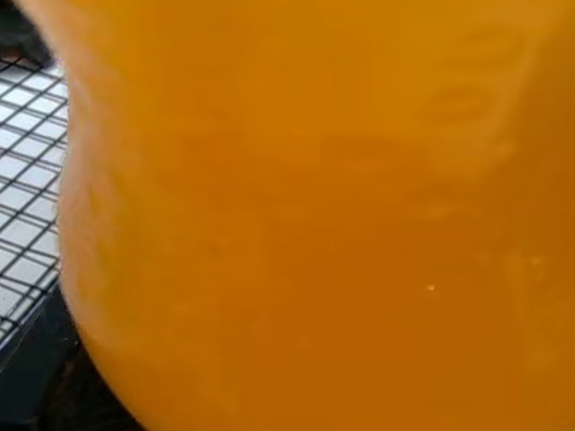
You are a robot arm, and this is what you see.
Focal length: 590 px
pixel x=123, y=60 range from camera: 5.0 cm
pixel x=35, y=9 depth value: 5.5 cm
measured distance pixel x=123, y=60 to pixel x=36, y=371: 3.4 cm
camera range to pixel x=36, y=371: 6.3 cm
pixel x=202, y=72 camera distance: 4.8 cm
